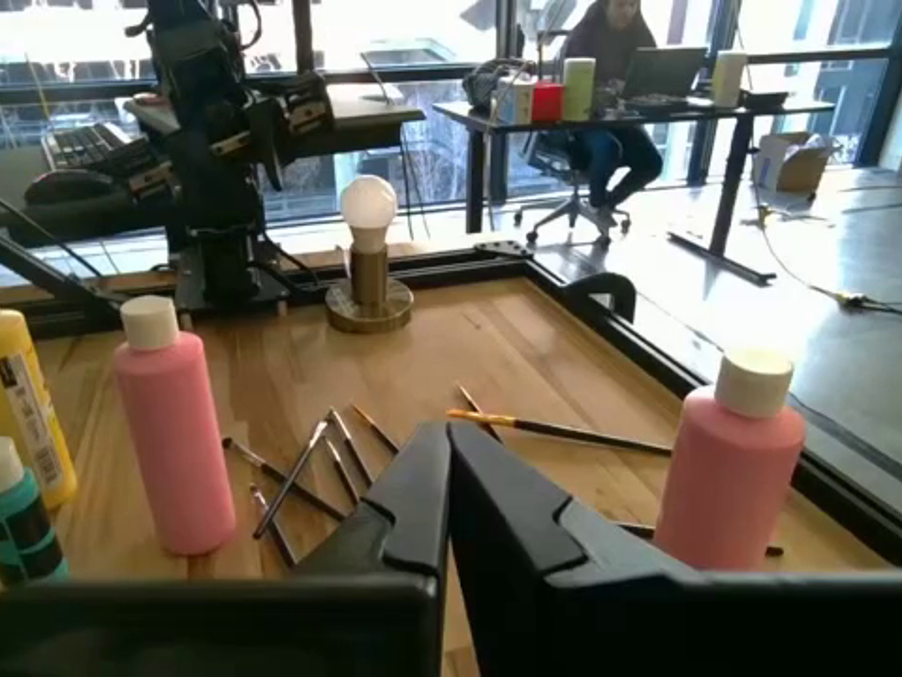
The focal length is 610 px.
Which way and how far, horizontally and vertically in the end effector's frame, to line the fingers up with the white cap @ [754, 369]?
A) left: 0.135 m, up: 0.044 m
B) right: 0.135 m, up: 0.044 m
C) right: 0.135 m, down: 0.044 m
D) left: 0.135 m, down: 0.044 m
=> C
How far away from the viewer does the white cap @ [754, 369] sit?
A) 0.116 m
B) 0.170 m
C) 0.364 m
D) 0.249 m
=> D
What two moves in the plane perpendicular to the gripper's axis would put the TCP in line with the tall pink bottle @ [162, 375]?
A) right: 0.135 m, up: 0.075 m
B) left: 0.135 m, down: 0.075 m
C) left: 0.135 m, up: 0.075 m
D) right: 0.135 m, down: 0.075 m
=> B
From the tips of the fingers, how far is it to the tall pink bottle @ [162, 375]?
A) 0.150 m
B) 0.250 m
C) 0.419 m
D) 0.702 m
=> B
